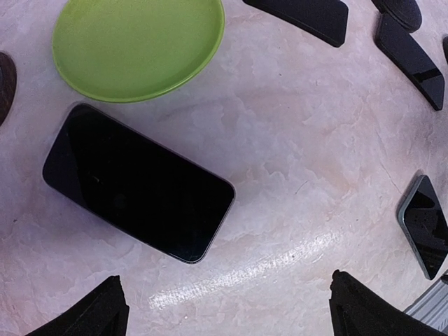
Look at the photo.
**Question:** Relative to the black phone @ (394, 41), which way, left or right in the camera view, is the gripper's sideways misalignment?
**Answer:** left

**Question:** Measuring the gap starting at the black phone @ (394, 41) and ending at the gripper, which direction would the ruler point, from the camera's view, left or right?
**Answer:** left

